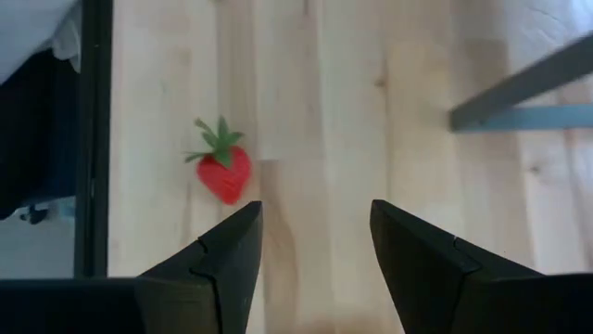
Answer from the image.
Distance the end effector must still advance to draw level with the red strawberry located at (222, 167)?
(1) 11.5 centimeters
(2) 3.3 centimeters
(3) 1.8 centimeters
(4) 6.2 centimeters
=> 4
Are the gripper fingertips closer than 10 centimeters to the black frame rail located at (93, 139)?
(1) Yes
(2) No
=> 2
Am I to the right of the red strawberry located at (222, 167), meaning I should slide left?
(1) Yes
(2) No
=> 1
